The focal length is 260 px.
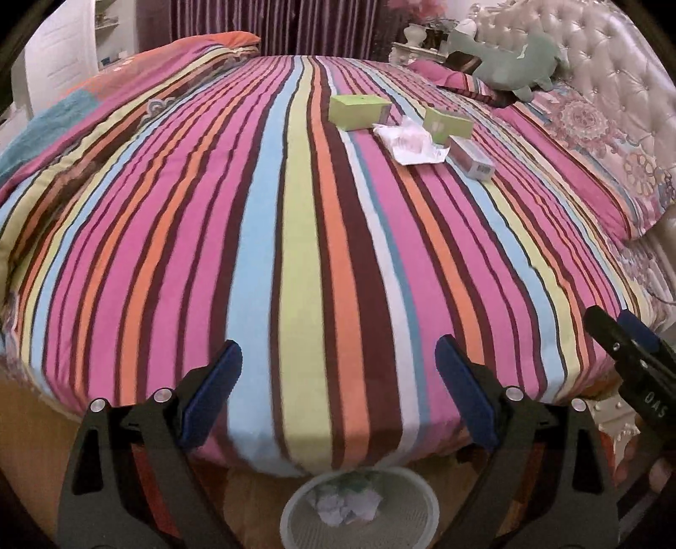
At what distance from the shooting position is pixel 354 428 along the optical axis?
0.15 m

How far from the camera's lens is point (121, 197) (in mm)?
238

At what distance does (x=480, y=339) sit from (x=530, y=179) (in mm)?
400

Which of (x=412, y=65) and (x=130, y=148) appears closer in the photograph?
(x=130, y=148)

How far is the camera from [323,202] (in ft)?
0.82

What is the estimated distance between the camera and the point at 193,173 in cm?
26.8

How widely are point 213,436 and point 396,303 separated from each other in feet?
0.54

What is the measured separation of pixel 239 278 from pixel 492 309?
0.689 feet

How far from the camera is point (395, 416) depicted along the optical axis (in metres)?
0.15

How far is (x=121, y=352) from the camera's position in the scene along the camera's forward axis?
0.14m

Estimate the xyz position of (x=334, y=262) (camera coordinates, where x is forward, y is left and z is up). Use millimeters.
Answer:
(207, 2, 9)

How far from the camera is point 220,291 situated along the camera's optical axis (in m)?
0.18

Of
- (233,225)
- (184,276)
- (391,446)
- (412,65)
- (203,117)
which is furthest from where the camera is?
(412,65)

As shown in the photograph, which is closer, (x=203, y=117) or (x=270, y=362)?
(x=270, y=362)

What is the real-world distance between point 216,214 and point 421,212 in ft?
0.68

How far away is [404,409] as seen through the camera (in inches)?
6.01

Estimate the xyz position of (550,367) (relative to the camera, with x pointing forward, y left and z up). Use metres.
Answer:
(0.171, -0.199, -0.088)
